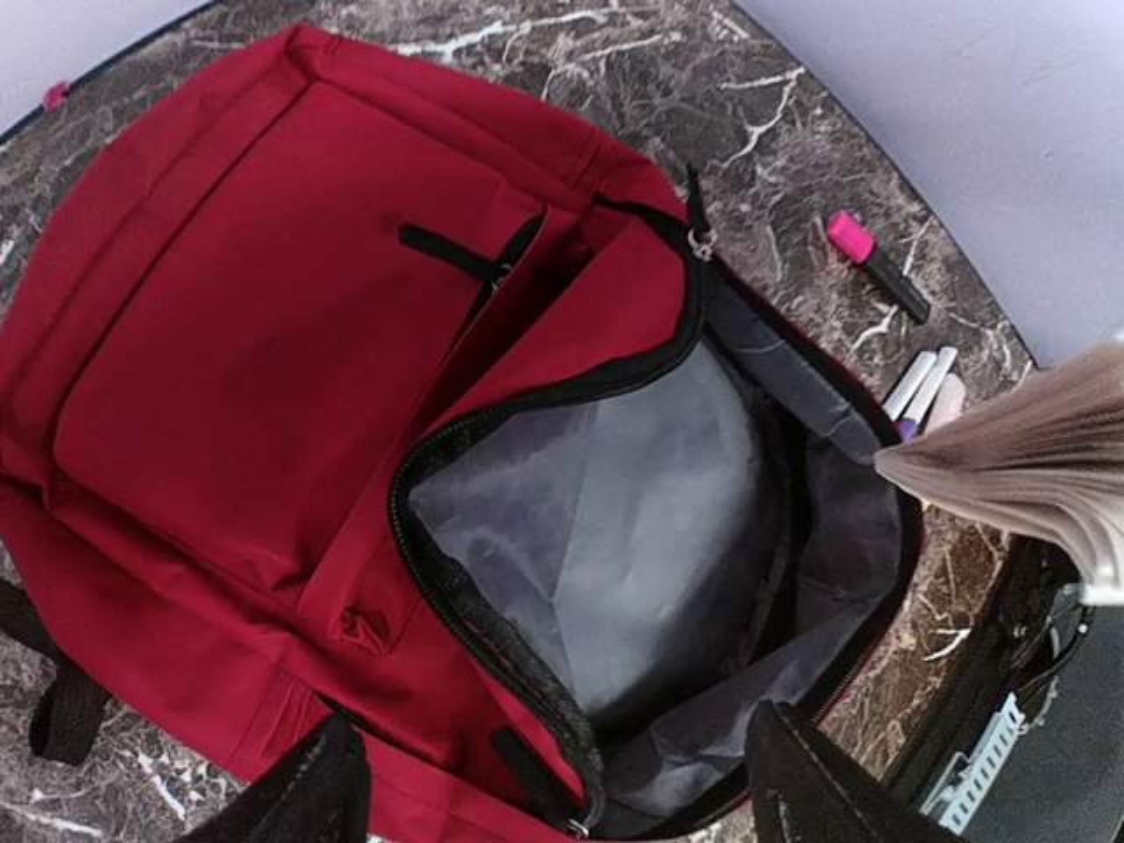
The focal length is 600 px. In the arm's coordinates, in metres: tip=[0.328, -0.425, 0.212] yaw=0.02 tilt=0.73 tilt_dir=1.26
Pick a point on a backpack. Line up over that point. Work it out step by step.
Backpack: pixel (418, 378)
Going straight down, the gripper lands at: (492, 682)
Gap right in the image ~ -0.018 m
Gap up in the image ~ 0.113 m
Image right, in the arm's axes = (cos(yaw), sin(yaw)) = (cos(0.02), sin(0.02)) = (1.000, 0.020)
Image up, in the arm's axes = (-sin(yaw), cos(yaw)) = (-0.020, 1.000)
Move = gap right * image right + gap up * image up = -0.018 * (1.000, 0.020) + 0.113 * (-0.020, 1.000) = (-0.020, 0.113) m
Goal = tip + move = (0.328, -0.425) + (-0.020, 0.113) = (0.308, -0.312) m
Length of the move = sqrt((-0.020)**2 + 0.113**2) = 0.115 m
Lined up to begin with (within 0.02 m)? 0.115 >= 0.02, so no
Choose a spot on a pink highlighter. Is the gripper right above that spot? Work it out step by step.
Pink highlighter: pixel (849, 236)
Going straight down, the gripper lands at: (492, 682)
Gap right in the image ~ 0.269 m
Gap up in the image ~ 0.252 m
Image right, in the arm's axes = (cos(yaw), sin(yaw)) = (cos(0.02), sin(0.02)) = (1.000, 0.020)
Image up, in the arm's axes = (-sin(yaw), cos(yaw)) = (-0.020, 1.000)
Move = gap right * image right + gap up * image up = 0.269 * (1.000, 0.020) + 0.252 * (-0.020, 1.000) = (0.264, 0.257) m
Goal = tip + move = (0.328, -0.425) + (0.264, 0.257) = (0.592, -0.168) m
Length of the move = sqrt(0.264**2 + 0.257**2) = 0.368 m
Lined up (within 0.02 m)? 0.368 >= 0.02, so no
